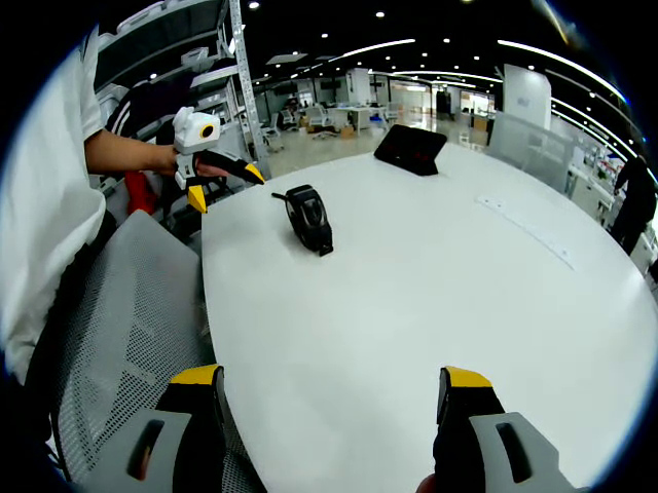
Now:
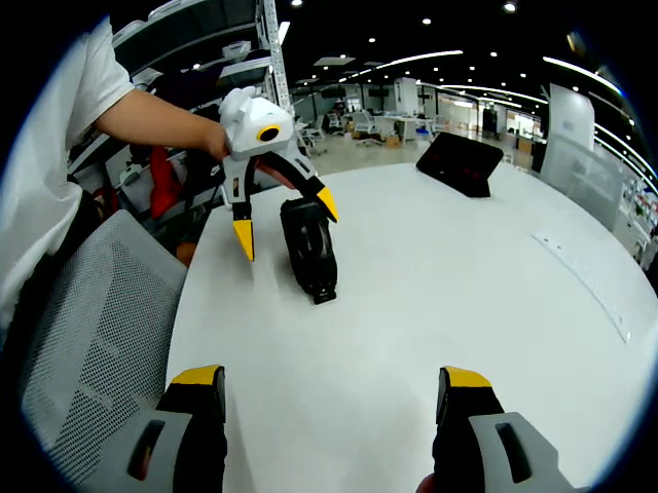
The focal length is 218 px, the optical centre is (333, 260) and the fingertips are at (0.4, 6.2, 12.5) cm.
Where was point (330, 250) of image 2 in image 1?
[325, 219]
